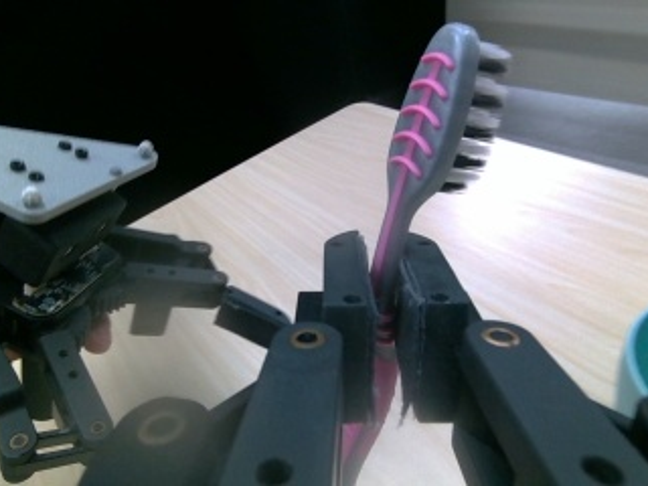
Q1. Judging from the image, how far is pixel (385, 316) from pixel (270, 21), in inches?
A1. 54.3 in.

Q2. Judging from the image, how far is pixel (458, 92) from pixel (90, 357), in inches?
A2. 15.9 in.

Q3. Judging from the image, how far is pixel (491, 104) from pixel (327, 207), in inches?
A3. 15.9 in.

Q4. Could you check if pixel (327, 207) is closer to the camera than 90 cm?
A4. Yes.

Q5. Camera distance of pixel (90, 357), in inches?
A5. 15.2 in.

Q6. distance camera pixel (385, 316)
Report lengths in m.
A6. 0.095 m.

